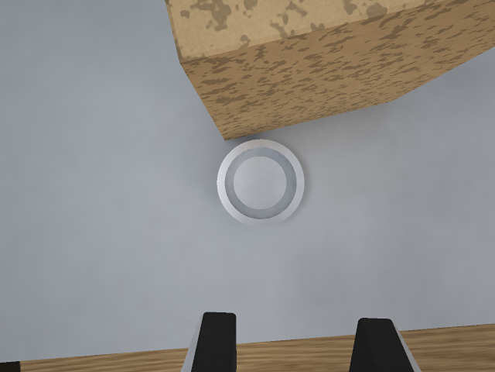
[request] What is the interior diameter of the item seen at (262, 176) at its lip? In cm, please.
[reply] approx. 4cm
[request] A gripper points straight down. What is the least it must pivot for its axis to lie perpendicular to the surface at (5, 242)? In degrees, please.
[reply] approx. 0 degrees
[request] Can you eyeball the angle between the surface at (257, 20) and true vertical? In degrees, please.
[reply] approx. 90 degrees
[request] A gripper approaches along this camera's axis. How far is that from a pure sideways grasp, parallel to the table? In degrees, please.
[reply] approx. 89 degrees
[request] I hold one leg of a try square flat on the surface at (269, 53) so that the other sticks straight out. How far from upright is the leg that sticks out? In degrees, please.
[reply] approx. 90 degrees
